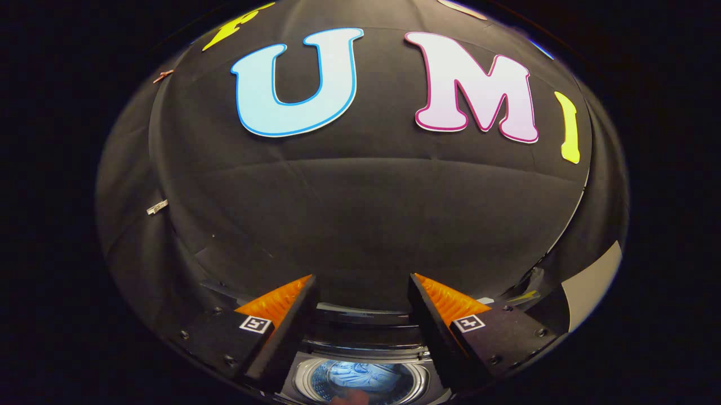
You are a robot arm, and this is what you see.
Judging from the image, how far is the spot at pixel (396, 179) from the spot at pixel (360, 119) (millimetres)?
161mm
Judging from the image, how far is the spot at pixel (335, 94) from the spot at pixel (313, 247) (millimetres)?
454mm
Judging from the image, how far is the spot at pixel (291, 334) from the spot at pixel (345, 212) (millimetres)?
374mm
Find which of the spot at pixel (396, 179) and the spot at pixel (335, 94) lies farther from the camera.
the spot at pixel (396, 179)
distance camera the spot at pixel (408, 80)
I need it in millimetres.
262mm
Work out how far the spot at pixel (291, 334) is from the camera's viewpoint. I need it in millimetres.
71mm
Is the spot at pixel (360, 119) farther from the camera than the spot at pixel (345, 212), or is it the other way around?
the spot at pixel (345, 212)
